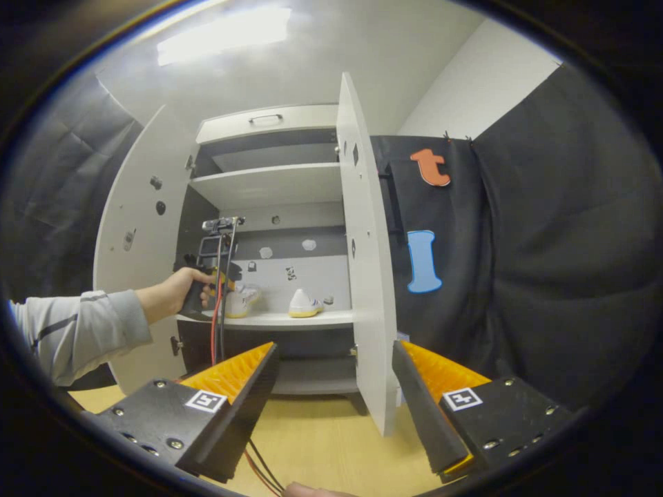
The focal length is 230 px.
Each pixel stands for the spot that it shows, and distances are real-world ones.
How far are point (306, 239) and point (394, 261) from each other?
42.0 cm

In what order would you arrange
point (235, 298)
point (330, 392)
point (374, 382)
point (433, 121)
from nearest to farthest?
point (374, 382) → point (330, 392) → point (235, 298) → point (433, 121)

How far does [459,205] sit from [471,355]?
0.898m

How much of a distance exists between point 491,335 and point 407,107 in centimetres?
227.7

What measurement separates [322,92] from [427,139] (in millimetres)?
1039

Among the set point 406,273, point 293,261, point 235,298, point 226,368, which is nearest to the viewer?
point 226,368

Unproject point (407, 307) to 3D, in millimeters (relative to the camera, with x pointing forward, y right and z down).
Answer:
(922, 343, 301)

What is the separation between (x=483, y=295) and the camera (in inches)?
35.72

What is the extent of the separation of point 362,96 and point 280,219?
1723mm

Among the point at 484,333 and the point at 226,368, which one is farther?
the point at 484,333

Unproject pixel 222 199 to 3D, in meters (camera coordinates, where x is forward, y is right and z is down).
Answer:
(0.736, -0.405, -0.207)

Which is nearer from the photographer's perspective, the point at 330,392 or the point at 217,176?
the point at 330,392

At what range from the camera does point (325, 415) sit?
410mm

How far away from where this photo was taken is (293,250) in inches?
31.56

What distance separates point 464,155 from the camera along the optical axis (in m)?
1.002

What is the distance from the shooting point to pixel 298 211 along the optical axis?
0.837 meters

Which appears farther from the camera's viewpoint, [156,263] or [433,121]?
[433,121]

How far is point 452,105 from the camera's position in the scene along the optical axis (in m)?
1.139

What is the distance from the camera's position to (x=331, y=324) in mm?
461

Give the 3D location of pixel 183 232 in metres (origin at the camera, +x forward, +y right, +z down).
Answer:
(0.541, -0.432, -0.054)

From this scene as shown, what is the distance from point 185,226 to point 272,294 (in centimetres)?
40.5

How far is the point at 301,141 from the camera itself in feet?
2.213

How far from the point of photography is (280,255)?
0.798 meters
